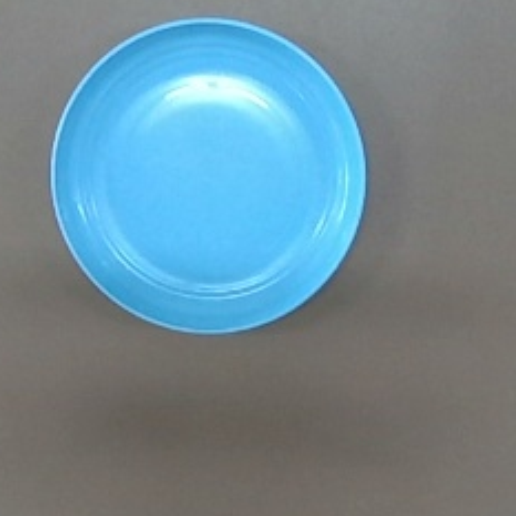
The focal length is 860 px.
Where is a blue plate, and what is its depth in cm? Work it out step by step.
Pixel: (207, 147)
Opposite edges: (96, 64), (319, 287)
Size in pixels = √((319 − 96)² + (287 − 64)²) = 315 px
Physical size ≈ 19.6 cm
Depth = focal length × physical size ÷ size in pixels = 860 × 19.6 ÷ 315 = 53.5 cm
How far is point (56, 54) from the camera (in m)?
0.549
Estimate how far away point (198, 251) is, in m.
0.564
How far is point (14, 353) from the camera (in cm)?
59.4
